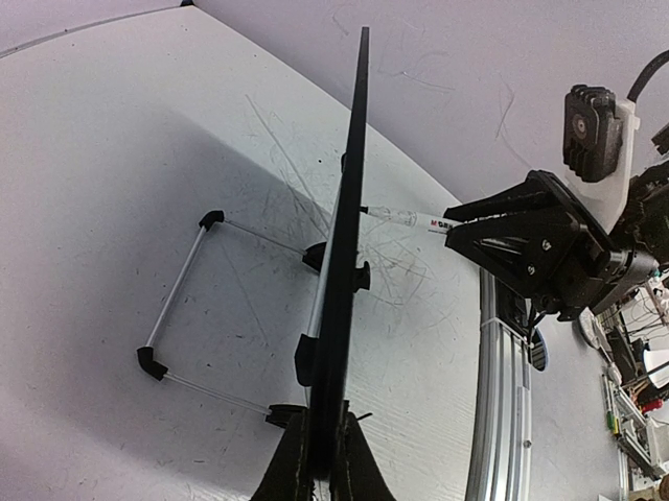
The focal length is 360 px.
> How far is the board seen at column 350, row 209 from where the picture was taken, in inches?
About 3.7 in.
> To aim at the board seen at column 350, row 209, where should the TCP go, across and up or down, in inches?
Right: 0.2 in and up: 2.2 in.
